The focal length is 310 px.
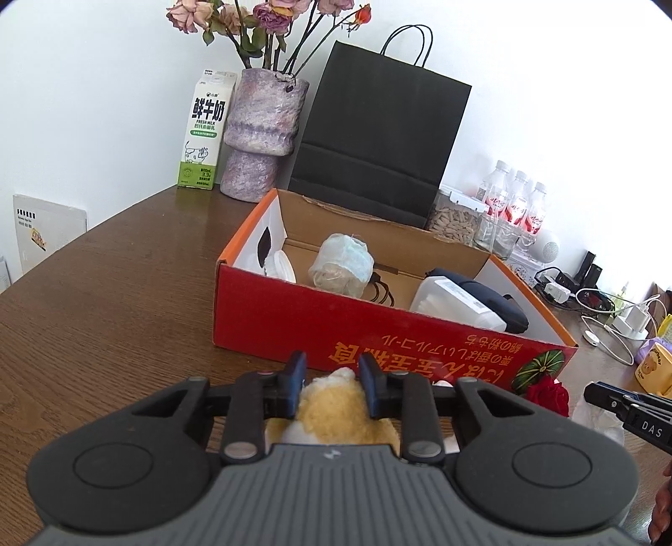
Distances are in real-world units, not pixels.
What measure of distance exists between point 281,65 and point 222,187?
0.26 metres

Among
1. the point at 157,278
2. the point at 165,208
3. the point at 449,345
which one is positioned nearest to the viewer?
the point at 449,345

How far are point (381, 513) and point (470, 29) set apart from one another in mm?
778

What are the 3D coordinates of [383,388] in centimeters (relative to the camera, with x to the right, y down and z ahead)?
(1.7, 3.6, 10.1)

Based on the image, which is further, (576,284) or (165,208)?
(576,284)

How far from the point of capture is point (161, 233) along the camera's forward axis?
1.169ft

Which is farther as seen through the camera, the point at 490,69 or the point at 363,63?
the point at 490,69

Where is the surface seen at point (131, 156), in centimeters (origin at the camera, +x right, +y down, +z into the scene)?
(-48.9, -30.3, 60.2)

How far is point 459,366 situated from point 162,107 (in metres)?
0.75

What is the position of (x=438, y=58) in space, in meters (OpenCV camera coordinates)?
(0.219, -0.467, 0.507)

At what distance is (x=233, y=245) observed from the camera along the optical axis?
21.4 centimetres

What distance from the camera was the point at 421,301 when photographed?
287 mm

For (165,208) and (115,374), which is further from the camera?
(165,208)

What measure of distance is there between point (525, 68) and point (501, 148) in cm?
22.2

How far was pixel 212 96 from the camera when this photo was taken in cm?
47.0

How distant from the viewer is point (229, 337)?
0.22 m

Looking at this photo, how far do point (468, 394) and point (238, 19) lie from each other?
24.16 inches

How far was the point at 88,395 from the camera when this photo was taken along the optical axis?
5.73 inches

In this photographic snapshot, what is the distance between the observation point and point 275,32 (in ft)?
1.20

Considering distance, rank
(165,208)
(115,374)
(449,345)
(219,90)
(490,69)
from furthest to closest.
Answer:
(490,69) > (219,90) > (165,208) > (449,345) > (115,374)

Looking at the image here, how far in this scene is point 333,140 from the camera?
0.50 m

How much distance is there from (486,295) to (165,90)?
0.74 metres

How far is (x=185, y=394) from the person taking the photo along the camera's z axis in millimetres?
82
